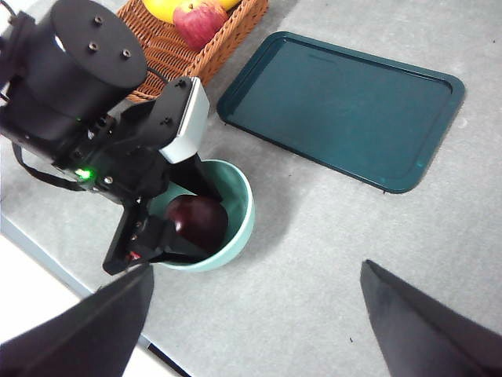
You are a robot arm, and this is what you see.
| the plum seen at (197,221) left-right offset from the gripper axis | left by 6 centimetres |
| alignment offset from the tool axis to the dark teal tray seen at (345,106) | right by 11 centimetres, then up by 1 centimetre |
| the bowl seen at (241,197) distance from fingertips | 25 centimetres |
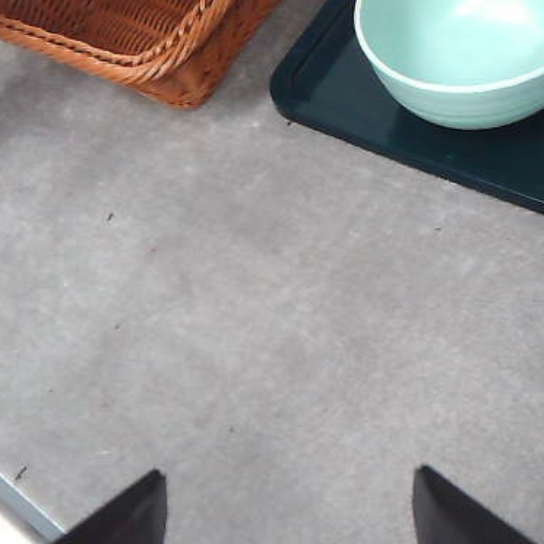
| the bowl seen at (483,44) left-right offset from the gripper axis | right by 11 centimetres |
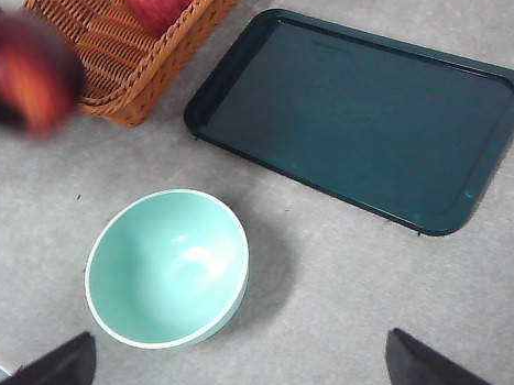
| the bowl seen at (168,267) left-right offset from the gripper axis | left by 6 centimetres |
